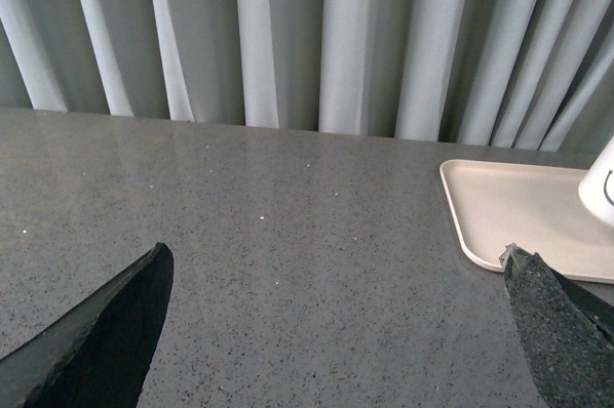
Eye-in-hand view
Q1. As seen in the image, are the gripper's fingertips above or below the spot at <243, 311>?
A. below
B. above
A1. B. above

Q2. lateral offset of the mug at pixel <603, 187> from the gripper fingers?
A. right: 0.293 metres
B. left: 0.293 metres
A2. A. right: 0.293 metres

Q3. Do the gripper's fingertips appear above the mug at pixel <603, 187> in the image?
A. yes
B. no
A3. B. no

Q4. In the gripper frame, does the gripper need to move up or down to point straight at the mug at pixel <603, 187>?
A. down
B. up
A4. A. down

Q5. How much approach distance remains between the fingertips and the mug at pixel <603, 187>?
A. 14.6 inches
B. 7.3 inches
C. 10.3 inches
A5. C. 10.3 inches

